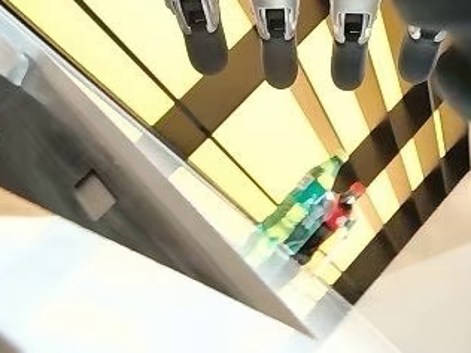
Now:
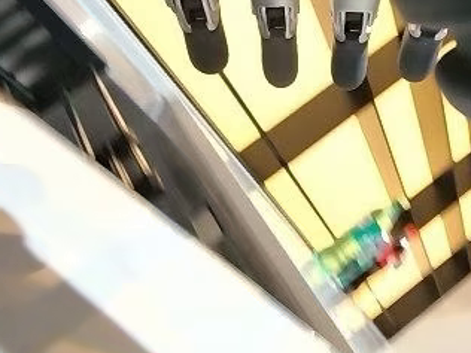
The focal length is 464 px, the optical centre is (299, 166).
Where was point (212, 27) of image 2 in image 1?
on the gripper
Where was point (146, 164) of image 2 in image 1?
out of view
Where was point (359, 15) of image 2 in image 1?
on the gripper
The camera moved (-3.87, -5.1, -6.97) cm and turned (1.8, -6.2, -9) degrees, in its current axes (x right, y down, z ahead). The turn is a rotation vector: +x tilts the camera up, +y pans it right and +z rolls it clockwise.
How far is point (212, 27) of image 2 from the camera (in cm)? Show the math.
Same point in image 1: it moves with the camera, so can't triangulate
Estimated depth: about 15.2 cm
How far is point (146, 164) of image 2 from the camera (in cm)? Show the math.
Same point in image 1: out of view, so can't triangulate
Estimated depth: about 37.1 cm
